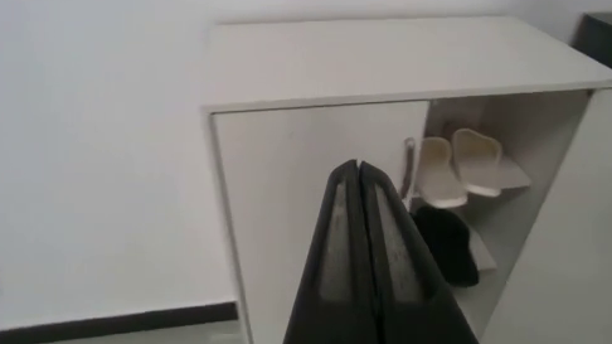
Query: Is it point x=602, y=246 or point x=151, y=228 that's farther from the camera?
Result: It would be point x=151, y=228.
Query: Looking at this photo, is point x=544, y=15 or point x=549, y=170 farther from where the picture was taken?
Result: point x=544, y=15
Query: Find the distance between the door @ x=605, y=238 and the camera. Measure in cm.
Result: It's 55.2 centimeters away.
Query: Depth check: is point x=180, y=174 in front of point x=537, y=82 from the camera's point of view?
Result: No
